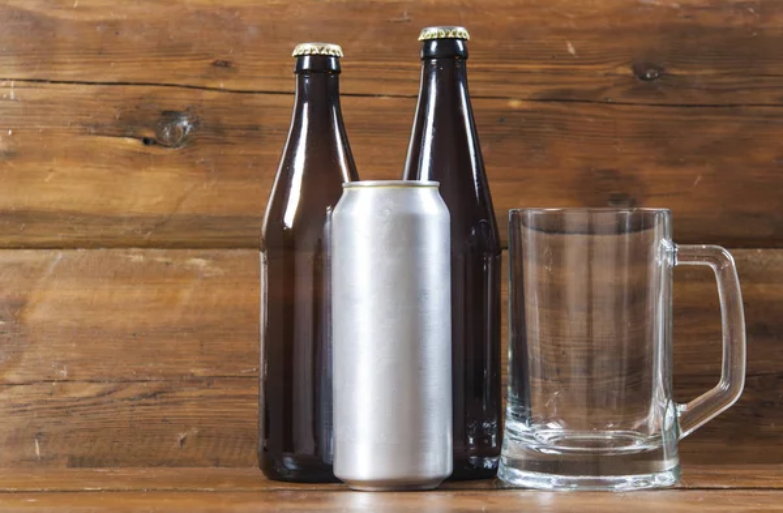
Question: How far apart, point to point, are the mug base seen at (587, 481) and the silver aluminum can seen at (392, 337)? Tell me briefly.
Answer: Looks like 13.3 cm.

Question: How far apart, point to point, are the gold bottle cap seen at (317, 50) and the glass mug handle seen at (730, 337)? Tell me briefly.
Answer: Looks like 29.0 cm.

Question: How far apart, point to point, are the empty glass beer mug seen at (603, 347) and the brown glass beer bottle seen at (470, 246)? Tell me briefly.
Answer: Looks like 10.5 cm.

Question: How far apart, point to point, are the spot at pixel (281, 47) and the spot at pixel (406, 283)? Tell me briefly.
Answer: Looks like 24.0 cm.

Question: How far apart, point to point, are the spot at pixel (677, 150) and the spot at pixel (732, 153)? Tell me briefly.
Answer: Looks like 3.7 cm.

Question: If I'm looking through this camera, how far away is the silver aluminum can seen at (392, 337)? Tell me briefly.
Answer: It's 87.1 cm away.

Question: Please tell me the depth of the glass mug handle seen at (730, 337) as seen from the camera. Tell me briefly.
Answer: 91.6 cm.

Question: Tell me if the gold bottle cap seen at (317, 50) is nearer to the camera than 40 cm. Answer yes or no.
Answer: no

